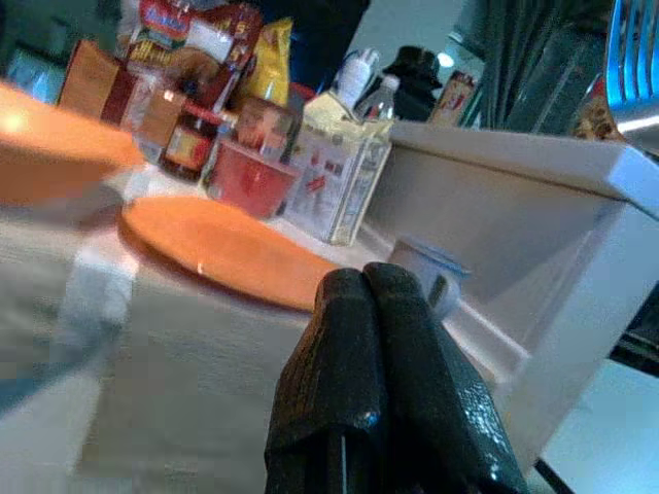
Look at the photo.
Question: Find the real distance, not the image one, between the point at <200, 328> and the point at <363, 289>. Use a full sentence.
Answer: Measured in 3D, the distance from the point at <200, 328> to the point at <363, 289> is 0.204 m.

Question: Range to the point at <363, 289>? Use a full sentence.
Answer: In camera coordinates, the point at <363, 289> has a depth of 0.086 m.

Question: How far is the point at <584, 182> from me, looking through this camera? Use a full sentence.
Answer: The image puts the point at <584, 182> at a depth of 0.366 m.

